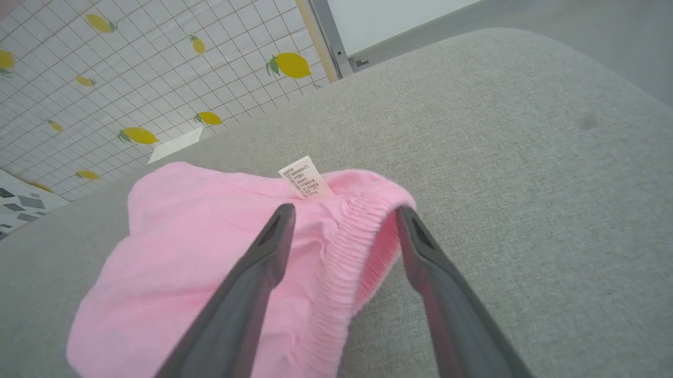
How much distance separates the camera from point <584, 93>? about 7.5 in
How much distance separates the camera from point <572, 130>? about 7.0 in
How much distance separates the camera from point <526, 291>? about 5.3 in
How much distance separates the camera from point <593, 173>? about 6.1 in
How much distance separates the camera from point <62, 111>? about 28.4 in
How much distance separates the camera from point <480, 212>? about 6.5 in
